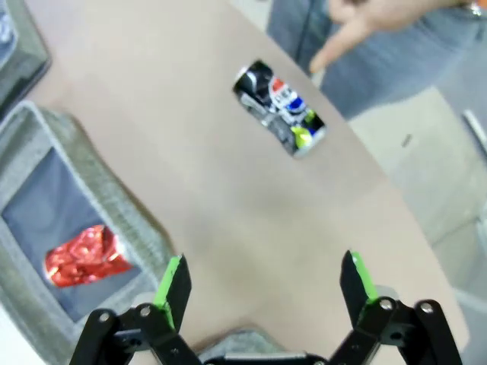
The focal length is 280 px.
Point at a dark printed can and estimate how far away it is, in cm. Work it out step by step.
Pixel: (268, 98)
Opposite edges: (241, 70), (314, 144)
Apparent span = sqrt((314 - 241)^2 + (144 - 70)^2) = 104 px
Physical span ≈ 11.1 cm
Depth = focal length * physical span / apparent span = 280 * 11.1 / 104 = 29.9 cm
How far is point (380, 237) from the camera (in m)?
0.330
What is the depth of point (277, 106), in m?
0.290
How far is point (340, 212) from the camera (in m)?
0.330
